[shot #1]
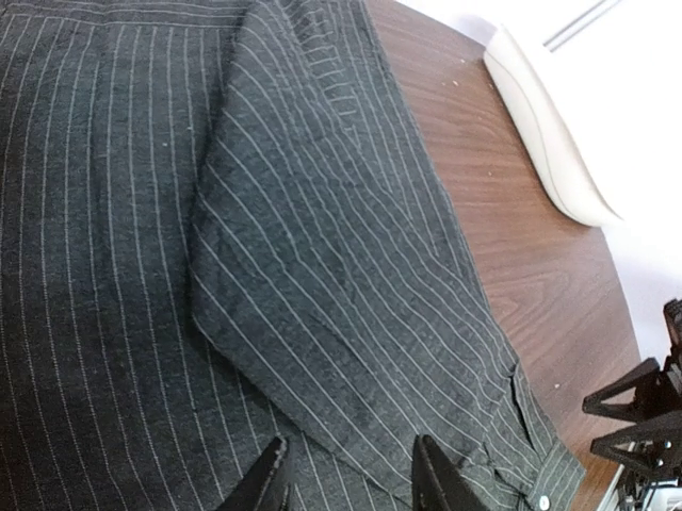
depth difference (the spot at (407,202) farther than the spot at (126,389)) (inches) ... 4.9
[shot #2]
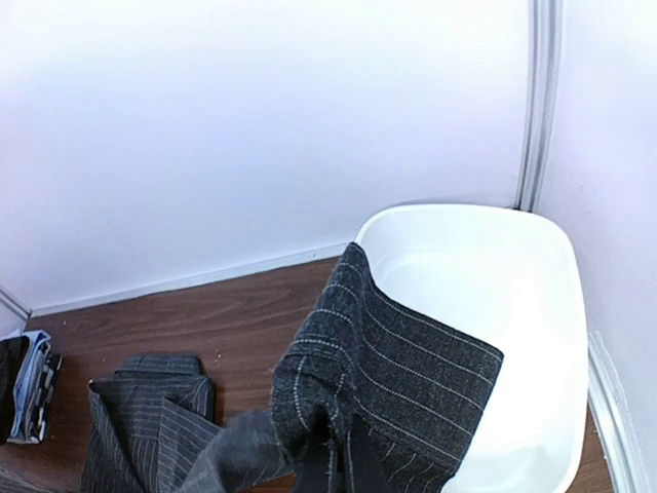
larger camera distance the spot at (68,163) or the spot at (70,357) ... spot at (70,357)
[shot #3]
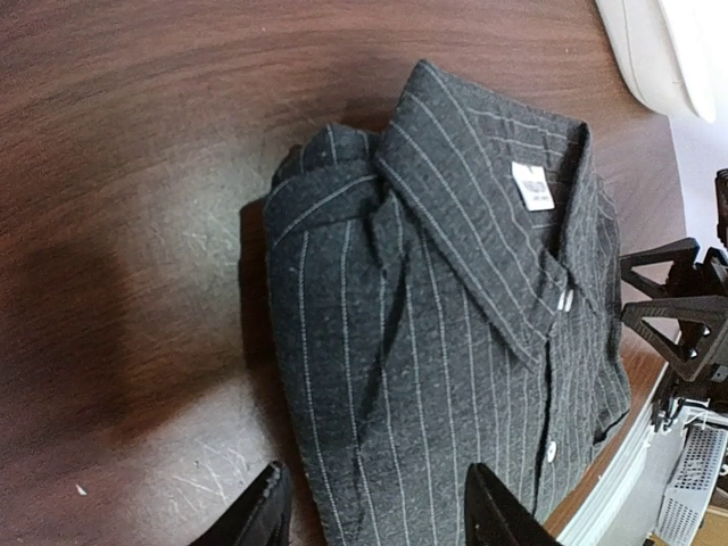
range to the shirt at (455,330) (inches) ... 4.9
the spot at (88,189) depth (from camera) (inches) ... 3.7
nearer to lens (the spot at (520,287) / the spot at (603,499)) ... spot at (520,287)
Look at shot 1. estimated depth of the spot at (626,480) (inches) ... 12.6
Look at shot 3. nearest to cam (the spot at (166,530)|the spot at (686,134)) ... spot at (166,530)
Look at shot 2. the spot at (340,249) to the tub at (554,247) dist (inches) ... 12.5
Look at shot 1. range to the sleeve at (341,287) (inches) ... 7.2
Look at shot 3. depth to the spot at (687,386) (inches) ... 16.3
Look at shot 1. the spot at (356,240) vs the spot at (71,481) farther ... spot at (356,240)
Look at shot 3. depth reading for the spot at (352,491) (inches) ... 4.4
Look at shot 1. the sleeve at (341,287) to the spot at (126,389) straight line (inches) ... 4.5
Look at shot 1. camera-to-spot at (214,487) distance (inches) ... 4.9
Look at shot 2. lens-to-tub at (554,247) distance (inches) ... 14.7
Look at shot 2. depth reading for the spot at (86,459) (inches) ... 14.7
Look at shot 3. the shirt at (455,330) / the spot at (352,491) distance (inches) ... 2.5
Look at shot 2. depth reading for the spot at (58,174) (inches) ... 16.3
